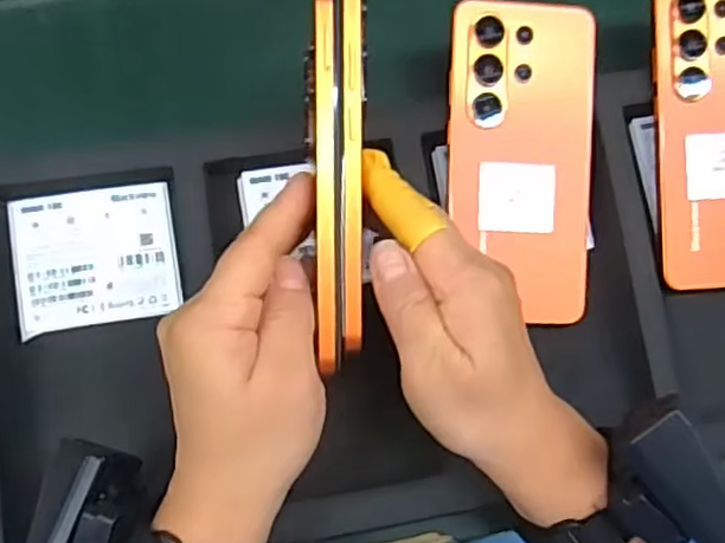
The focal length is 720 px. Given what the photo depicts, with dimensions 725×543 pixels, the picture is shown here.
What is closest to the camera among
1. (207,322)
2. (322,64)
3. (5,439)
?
(207,322)

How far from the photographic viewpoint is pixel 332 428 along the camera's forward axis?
36.9 cm

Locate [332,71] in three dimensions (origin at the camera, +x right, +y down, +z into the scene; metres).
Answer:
(-0.012, -0.083, 0.314)

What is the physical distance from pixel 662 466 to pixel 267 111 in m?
0.279

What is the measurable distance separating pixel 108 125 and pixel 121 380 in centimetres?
13.9

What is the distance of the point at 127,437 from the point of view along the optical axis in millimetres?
381

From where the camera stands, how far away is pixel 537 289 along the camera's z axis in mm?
385

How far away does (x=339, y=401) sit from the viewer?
36.9 centimetres

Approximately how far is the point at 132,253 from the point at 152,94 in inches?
3.72

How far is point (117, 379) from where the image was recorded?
0.390m

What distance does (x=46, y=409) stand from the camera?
1.226ft

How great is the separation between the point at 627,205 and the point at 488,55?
0.356 ft

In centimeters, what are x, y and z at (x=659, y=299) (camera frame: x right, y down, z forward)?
(15.9, 1.6, 37.8)

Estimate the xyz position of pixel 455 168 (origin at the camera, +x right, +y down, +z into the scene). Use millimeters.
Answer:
(50, -54, 386)

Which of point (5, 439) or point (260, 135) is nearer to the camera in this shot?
point (5, 439)

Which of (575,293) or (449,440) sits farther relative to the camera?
(575,293)

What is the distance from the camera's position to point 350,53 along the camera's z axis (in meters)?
0.315

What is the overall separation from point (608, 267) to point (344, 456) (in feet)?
0.570

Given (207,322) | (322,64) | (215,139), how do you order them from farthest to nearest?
(215,139), (322,64), (207,322)

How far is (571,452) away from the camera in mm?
302

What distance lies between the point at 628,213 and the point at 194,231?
0.233 meters

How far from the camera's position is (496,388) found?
0.288m
